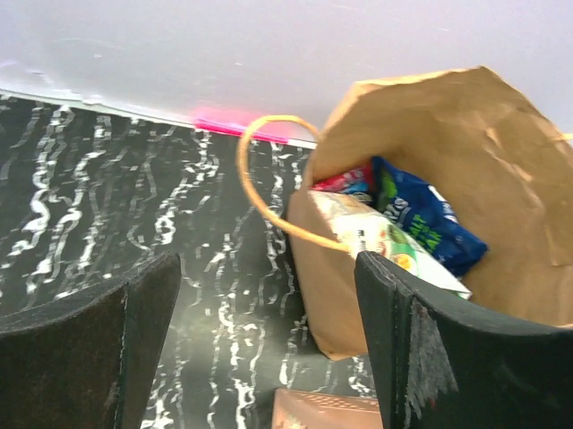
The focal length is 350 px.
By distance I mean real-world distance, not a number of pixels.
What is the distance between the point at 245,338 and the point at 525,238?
353 millimetres

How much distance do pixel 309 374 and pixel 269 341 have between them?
0.230 ft

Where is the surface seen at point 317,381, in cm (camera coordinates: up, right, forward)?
(-22.3, 4.1, 47.8)

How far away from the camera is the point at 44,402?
6.2 cm

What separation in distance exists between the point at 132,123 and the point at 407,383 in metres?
0.576

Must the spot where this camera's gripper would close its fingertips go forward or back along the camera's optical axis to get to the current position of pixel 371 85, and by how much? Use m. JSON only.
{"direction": "forward", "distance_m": 0.142}

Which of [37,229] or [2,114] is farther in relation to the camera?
[2,114]

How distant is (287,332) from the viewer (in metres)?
0.493

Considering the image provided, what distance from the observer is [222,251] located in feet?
1.688

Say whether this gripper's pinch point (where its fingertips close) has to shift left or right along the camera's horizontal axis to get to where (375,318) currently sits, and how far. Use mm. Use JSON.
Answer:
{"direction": "right", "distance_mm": 38}

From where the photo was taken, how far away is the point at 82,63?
0.496 metres

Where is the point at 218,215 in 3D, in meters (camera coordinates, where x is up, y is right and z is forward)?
(0.003, -0.103, 0.532)

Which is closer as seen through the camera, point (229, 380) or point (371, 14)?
point (371, 14)

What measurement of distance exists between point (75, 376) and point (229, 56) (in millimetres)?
477

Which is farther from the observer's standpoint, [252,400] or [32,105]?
[32,105]

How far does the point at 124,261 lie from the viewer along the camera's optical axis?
1.580ft

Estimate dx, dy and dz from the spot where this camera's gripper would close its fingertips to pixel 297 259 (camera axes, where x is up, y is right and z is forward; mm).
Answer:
(-39, 22, 325)

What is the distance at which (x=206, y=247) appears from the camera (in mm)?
512

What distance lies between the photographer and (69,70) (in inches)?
20.03

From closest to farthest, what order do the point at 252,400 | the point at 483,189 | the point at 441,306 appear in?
the point at 441,306
the point at 483,189
the point at 252,400

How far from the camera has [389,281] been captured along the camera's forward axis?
0.343 feet

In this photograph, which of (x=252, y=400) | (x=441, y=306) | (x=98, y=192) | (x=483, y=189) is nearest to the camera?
(x=441, y=306)

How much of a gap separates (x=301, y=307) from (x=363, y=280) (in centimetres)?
38.9

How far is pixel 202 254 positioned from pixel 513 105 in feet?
1.359

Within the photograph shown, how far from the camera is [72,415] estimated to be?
70mm

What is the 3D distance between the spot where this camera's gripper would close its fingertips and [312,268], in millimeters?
277

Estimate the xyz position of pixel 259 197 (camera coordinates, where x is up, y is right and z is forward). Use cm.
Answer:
(3.3, -4.4, 55.8)
